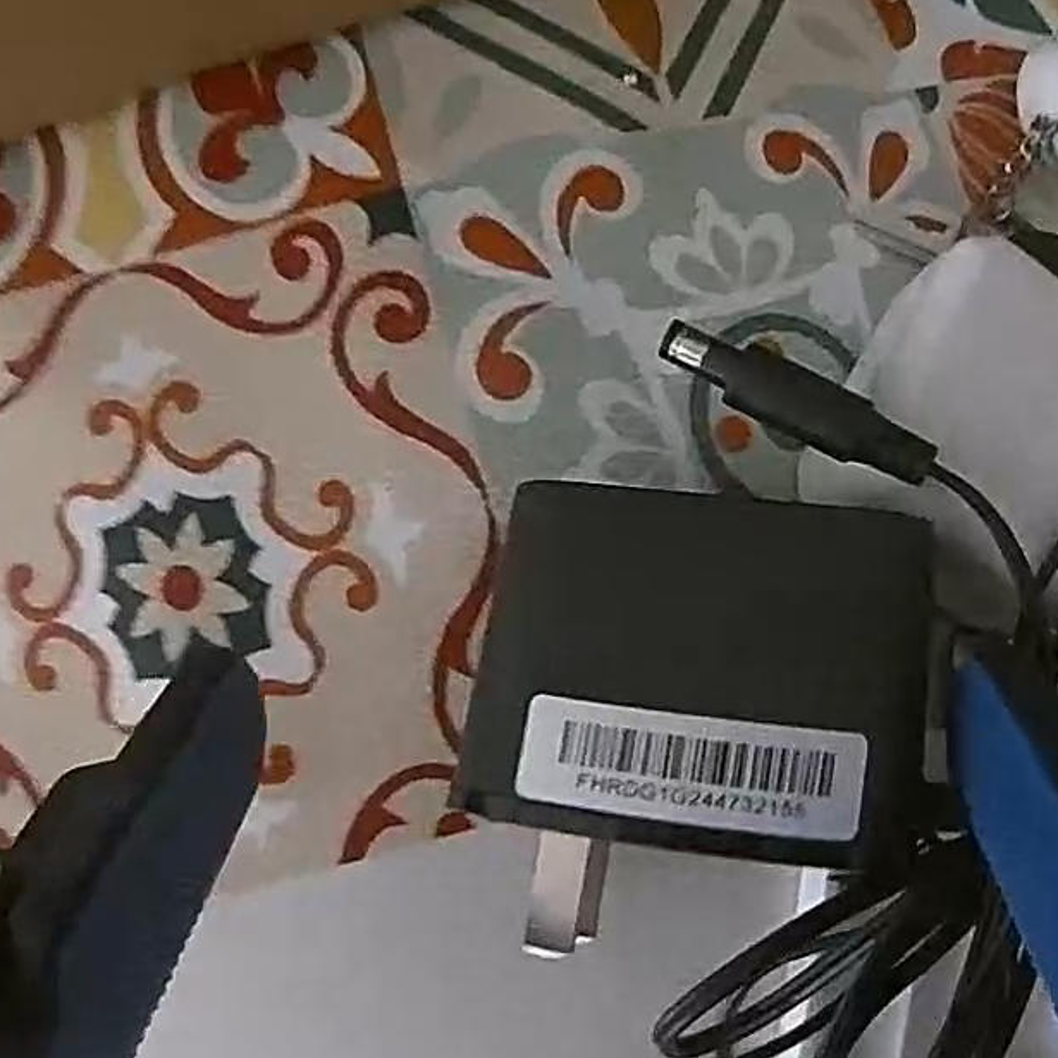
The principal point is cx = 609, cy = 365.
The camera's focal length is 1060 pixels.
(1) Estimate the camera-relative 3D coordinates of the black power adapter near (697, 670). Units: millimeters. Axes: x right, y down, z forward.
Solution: 10, 31, 111
